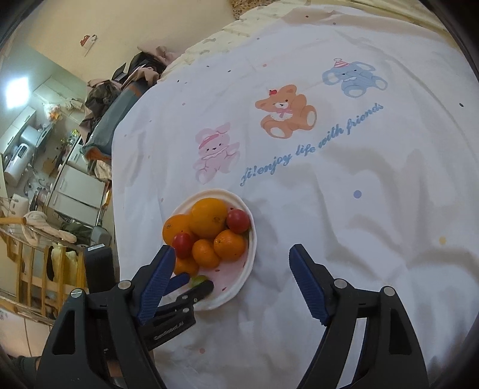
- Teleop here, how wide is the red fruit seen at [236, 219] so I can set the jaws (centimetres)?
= 2.9
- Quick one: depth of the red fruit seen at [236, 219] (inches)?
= 9.4
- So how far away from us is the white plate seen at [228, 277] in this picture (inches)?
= 9.8
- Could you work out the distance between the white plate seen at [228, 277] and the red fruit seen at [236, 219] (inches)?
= 3.4
